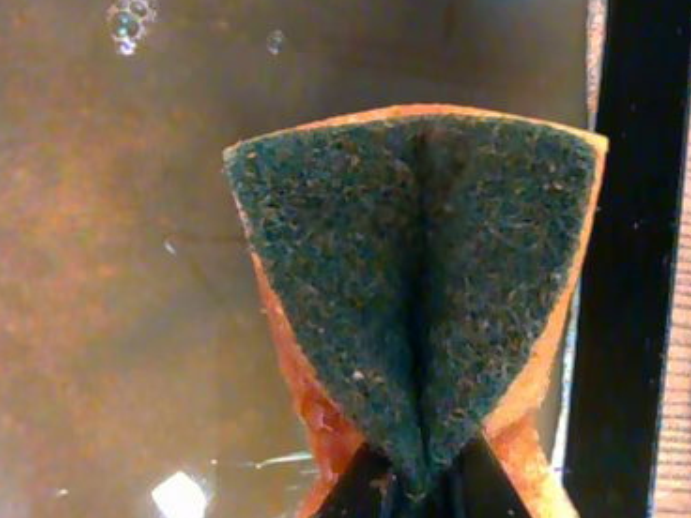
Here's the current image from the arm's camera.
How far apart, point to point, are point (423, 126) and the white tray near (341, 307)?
not in frame
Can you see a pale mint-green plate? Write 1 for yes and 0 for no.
0
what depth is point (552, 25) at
162 millimetres
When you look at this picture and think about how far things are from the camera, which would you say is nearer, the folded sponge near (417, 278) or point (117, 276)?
the folded sponge near (417, 278)
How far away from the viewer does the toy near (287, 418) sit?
not in frame
